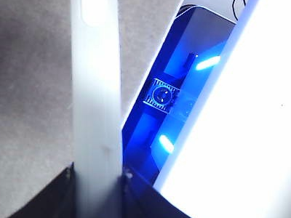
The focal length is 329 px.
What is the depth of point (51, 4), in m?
0.248
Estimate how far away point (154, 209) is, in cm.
9.3
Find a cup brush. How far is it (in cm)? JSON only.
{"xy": [94, 117], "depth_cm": 11.6}
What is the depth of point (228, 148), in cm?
26.2
